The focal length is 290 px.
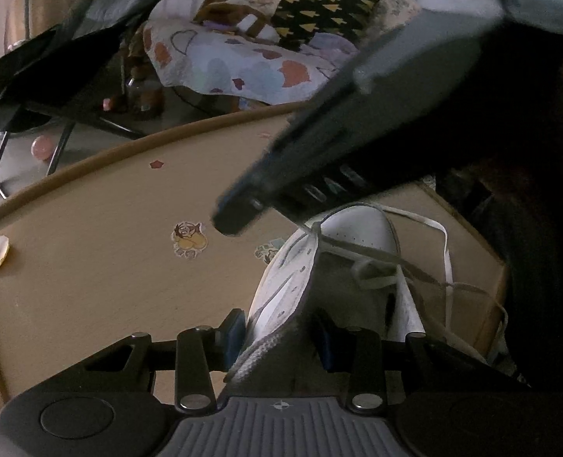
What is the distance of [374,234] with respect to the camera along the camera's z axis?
18.8cm

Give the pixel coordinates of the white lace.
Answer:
[375, 257]

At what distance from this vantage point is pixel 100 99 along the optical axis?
107.6 cm

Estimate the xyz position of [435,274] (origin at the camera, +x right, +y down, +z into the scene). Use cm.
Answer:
(14.9, 4.3, 25.4)

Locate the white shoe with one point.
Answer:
[348,243]

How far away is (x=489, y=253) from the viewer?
11.93 inches

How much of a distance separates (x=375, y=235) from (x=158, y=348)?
14.9cm

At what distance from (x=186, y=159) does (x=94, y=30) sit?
0.880 metres

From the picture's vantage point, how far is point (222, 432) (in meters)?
0.046

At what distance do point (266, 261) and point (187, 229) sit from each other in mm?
69

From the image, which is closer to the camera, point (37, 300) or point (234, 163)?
point (37, 300)

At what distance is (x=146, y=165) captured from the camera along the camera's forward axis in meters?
0.269

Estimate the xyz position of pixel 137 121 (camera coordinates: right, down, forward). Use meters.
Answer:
(-0.626, -0.474, 1.108)

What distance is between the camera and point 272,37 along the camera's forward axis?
979 mm

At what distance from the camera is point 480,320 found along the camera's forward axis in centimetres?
22.8

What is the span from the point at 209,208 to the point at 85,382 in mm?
202

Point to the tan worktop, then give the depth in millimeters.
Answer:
(91, 288), 174 millimeters

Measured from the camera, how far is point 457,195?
0.655m

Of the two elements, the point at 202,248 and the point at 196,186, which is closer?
the point at 202,248

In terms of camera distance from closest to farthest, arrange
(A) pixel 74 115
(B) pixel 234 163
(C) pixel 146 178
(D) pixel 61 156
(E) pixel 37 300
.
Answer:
(E) pixel 37 300, (C) pixel 146 178, (B) pixel 234 163, (A) pixel 74 115, (D) pixel 61 156
